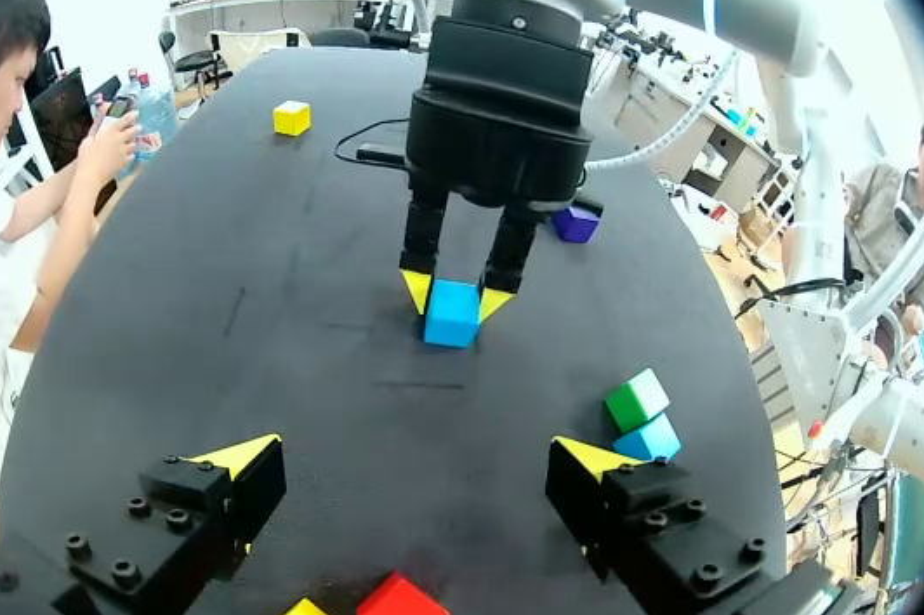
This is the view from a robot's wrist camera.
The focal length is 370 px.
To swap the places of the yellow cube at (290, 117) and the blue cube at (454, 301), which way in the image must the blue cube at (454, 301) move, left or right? Left
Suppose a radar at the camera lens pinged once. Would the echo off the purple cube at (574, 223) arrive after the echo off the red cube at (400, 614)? Yes
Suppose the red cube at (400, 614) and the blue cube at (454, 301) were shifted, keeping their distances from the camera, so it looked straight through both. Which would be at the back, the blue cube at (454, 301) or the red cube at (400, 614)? The blue cube
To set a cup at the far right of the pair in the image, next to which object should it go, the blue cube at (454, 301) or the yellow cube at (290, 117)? The blue cube
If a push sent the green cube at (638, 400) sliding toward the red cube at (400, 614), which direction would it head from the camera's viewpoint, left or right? Left
